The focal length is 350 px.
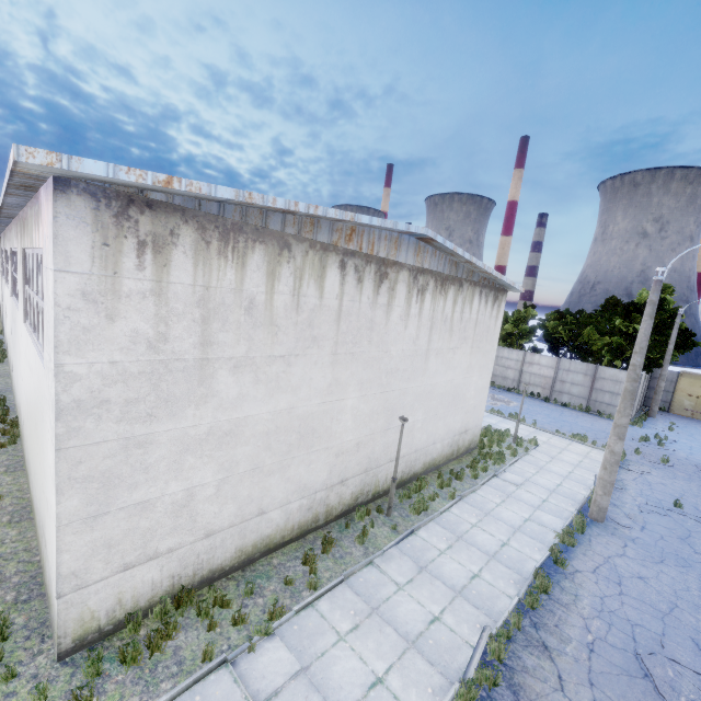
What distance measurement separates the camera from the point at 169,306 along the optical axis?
619 cm

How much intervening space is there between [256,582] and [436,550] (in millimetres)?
5015

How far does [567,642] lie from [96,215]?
12256mm

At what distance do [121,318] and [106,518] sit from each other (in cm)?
355

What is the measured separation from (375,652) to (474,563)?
4053 mm

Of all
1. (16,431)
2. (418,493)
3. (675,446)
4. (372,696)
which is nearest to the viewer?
(372,696)

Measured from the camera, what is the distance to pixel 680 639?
8133mm

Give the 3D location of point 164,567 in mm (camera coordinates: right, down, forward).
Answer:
(-3772, 4417, 7121)

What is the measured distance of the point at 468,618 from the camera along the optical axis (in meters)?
7.98

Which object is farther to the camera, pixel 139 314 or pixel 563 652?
pixel 563 652

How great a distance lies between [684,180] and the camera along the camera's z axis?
79000 mm

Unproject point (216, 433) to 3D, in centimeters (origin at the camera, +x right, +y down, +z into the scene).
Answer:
(-281, 173, 733)

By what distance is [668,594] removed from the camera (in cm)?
949

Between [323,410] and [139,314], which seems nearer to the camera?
[139,314]

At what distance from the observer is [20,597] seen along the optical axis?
7141 millimetres

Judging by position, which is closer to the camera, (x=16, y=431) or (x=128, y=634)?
(x=128, y=634)

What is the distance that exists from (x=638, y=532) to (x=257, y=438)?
13.5 m

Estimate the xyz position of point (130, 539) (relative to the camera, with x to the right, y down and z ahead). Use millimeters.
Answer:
(-4092, 3521, 6531)

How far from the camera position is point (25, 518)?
30.4 ft

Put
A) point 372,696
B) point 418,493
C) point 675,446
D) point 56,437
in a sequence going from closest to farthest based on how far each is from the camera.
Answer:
1. point 56,437
2. point 372,696
3. point 418,493
4. point 675,446

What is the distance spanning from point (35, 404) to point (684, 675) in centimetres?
1497

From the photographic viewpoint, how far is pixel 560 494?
1417cm

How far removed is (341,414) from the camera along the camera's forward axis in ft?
32.7
